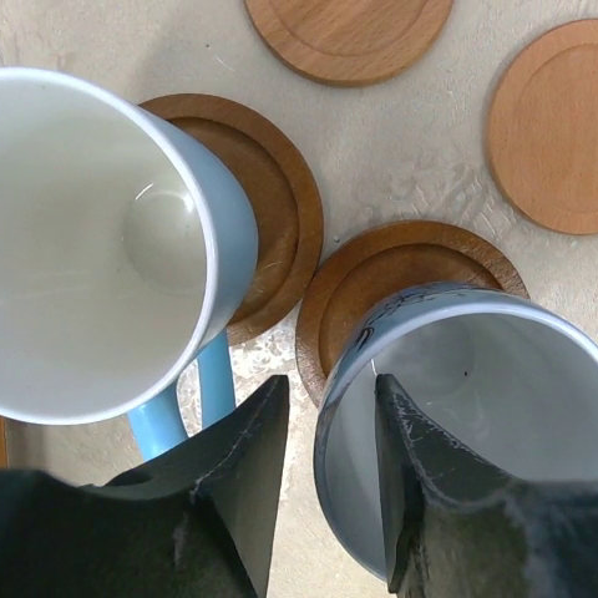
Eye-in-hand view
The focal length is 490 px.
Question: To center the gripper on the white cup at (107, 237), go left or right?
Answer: left

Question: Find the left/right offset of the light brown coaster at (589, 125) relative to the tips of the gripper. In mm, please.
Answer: right: 110

